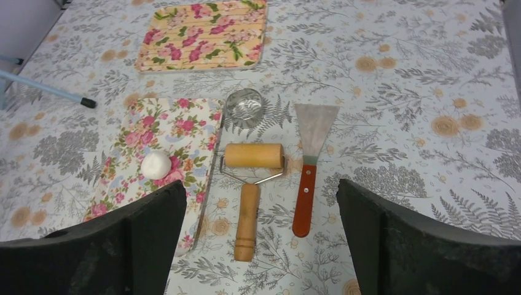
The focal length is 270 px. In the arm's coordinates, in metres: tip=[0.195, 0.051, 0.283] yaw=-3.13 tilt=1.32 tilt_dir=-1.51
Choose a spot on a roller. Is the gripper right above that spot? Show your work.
Roller: at (244, 155)
Going straight down, the gripper lands at: (297, 241)
Offset right in the image ≈ -0.075 m
Offset up in the image ≈ 0.132 m
Image right, in the arm's axes = (cos(yaw), sin(yaw)) = (cos(-3.13), sin(-3.13)) = (-1.000, -0.012)
Image up, in the arm's axes = (-sin(yaw), cos(yaw)) = (0.012, -1.000)
Move = offset right × image right + offset up × image up = -0.075 × (-1.000, -0.012) + 0.132 × (0.012, -1.000) = (0.077, -0.131) m
Target = tip + move = (0.195, 0.051) + (0.077, -0.131) = (0.272, -0.080) m
Distance to move = √(0.077² + (-0.131)²) = 0.152 m
Lined up (within 0.02 m)? 0.152 ≥ 0.02, so no
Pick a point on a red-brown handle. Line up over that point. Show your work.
Red-brown handle: at (306, 188)
Going straight down, the gripper lands at: (297, 241)
Offset right in the image ≈ 0.020 m
Offset up in the image ≈ 0.078 m
Image right, in the arm's axes = (cos(yaw), sin(yaw)) = (cos(-3.13), sin(-3.13)) = (-1.000, -0.012)
Image up, in the arm's axes = (-sin(yaw), cos(yaw)) = (0.012, -1.000)
Move = offset right × image right + offset up × image up = 0.020 × (-1.000, -0.012) + 0.078 × (0.012, -1.000) = (-0.019, -0.078) m
Target = tip + move = (0.195, 0.051) + (-0.019, -0.078) = (0.176, -0.027) m
Distance to move = √((-0.019)² + (-0.078)²) = 0.080 m
Lined up to begin with (within 0.02 m)? 0.080 ≥ 0.02, so no
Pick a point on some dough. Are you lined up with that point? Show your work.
Dough: at (156, 164)
Going straight down, the gripper lands at: (297, 241)
Offset right in the image ≈ -0.233 m
Offset up in the image ≈ 0.127 m
Image right, in the arm's axes = (cos(yaw), sin(yaw)) = (cos(-3.13), sin(-3.13)) = (-1.000, -0.012)
Image up, in the arm's axes = (-sin(yaw), cos(yaw)) = (0.012, -1.000)
Move = offset right × image right + offset up × image up = -0.233 × (-1.000, -0.012) + 0.127 × (0.012, -1.000) = (0.235, -0.124) m
Target = tip + move = (0.195, 0.051) + (0.235, -0.124) = (0.430, -0.073) m
Distance to move = √(0.235² + (-0.124)²) = 0.266 m
Lined up (within 0.02 m)? 0.266 ≥ 0.02, so no
